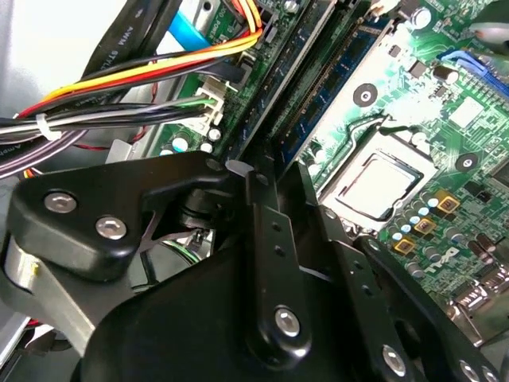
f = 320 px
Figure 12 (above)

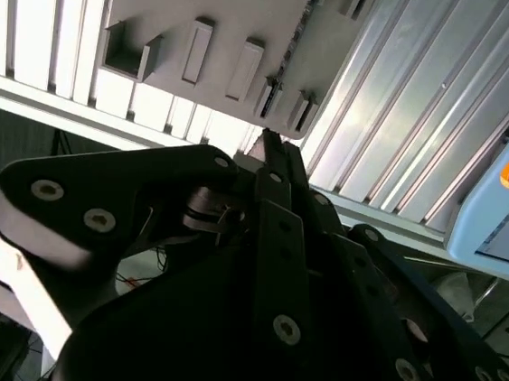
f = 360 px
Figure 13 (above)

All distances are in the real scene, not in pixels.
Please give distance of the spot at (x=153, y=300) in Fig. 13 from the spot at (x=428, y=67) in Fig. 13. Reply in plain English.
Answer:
35.1 cm or so.
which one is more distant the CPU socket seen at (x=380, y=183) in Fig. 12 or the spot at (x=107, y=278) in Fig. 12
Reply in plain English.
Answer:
The more distant is the CPU socket seen at (x=380, y=183) in Fig. 12.
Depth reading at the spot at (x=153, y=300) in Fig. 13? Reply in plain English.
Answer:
It's about 6.8 cm away.
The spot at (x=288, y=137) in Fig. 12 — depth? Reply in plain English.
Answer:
Roughly 15.3 cm.
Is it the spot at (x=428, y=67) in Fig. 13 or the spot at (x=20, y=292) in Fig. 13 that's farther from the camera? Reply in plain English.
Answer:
It would be the spot at (x=428, y=67) in Fig. 13.
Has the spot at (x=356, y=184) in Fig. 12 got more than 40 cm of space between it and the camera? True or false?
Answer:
false
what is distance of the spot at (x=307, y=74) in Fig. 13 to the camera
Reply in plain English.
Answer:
Looks like 33.1 cm.
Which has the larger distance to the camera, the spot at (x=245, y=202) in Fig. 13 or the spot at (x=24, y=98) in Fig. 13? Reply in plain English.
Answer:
It would be the spot at (x=24, y=98) in Fig. 13.
